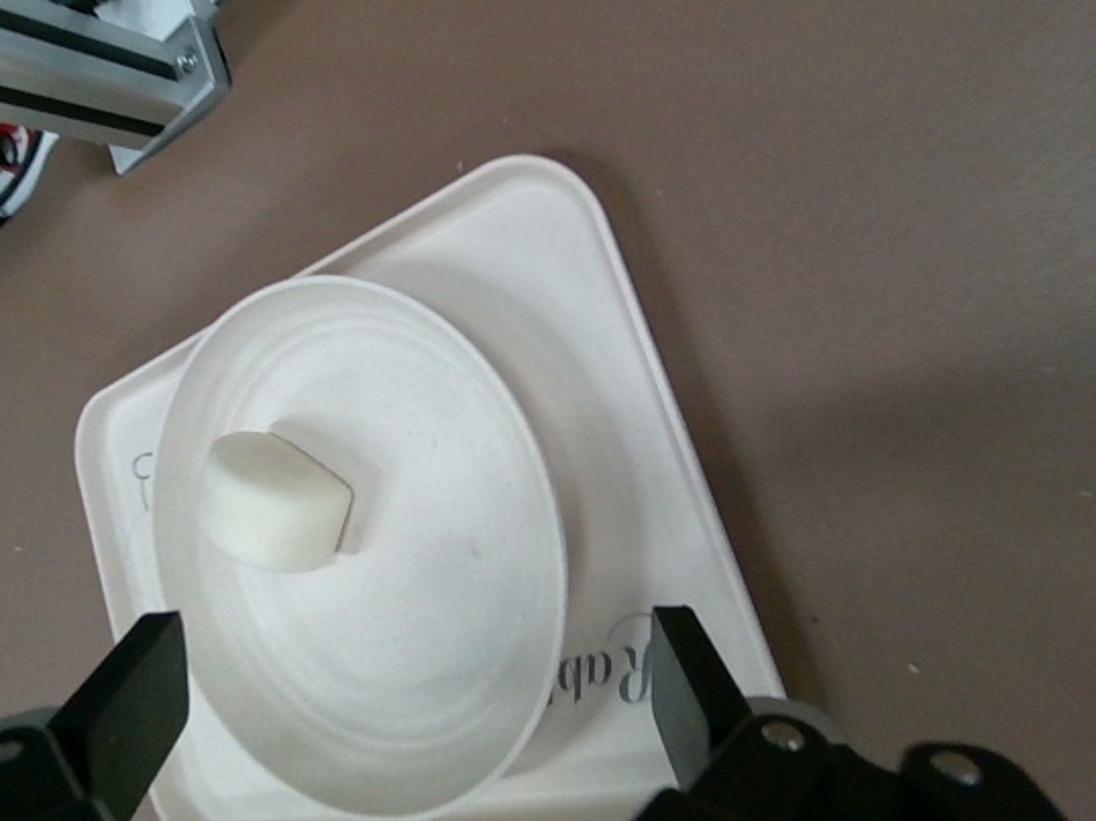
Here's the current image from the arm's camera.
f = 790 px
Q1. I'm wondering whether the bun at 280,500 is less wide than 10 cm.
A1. Yes

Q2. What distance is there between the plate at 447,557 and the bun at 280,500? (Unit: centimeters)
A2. 6.3 cm

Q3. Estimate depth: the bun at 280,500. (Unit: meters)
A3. 0.275 m

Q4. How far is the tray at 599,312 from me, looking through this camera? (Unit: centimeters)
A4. 25.5 cm

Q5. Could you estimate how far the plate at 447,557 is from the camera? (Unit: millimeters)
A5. 286 mm

